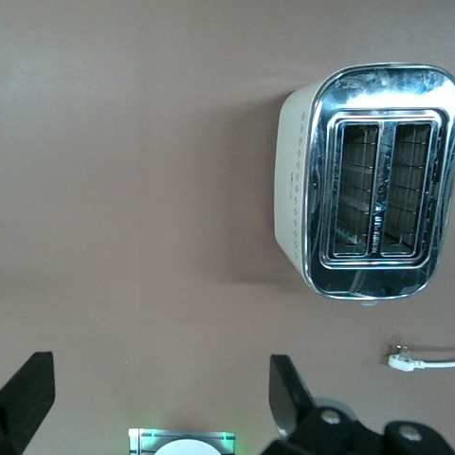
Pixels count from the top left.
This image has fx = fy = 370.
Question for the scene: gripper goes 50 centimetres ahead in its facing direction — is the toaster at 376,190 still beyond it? no
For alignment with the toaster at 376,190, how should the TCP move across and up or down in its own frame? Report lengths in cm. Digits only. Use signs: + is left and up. [-21.2, 7.5]
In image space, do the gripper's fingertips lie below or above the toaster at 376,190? below
